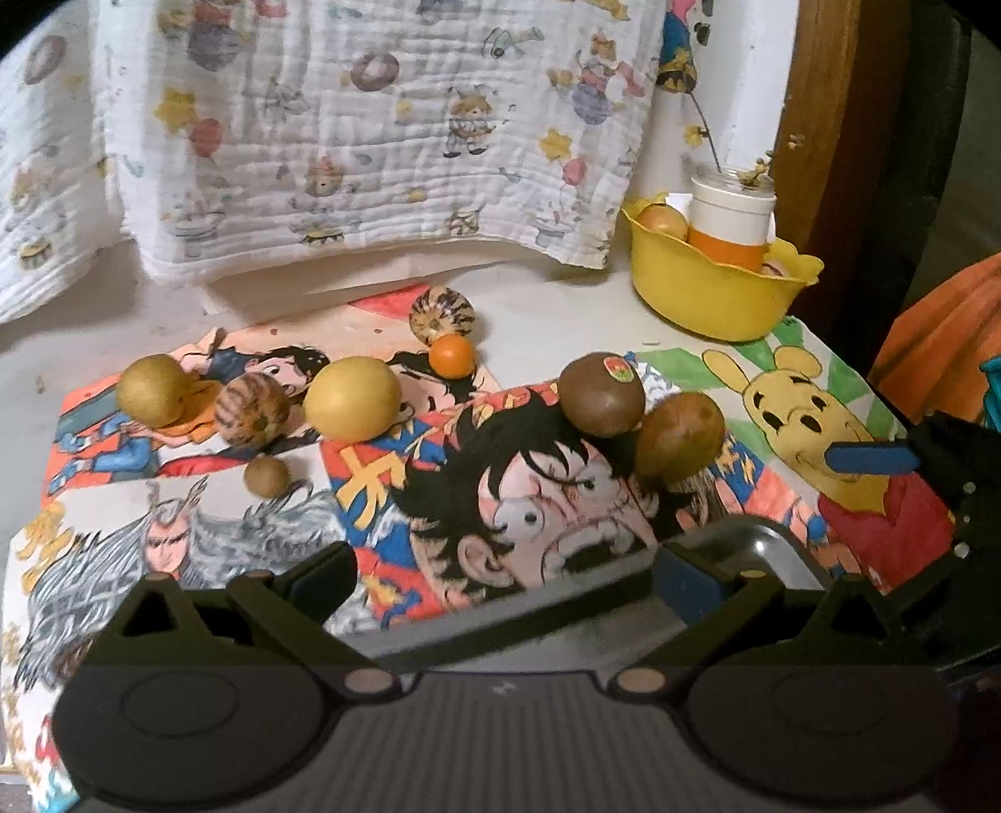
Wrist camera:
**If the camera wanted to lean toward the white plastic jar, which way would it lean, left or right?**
right

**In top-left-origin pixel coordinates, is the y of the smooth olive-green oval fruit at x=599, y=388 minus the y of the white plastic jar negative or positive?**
positive

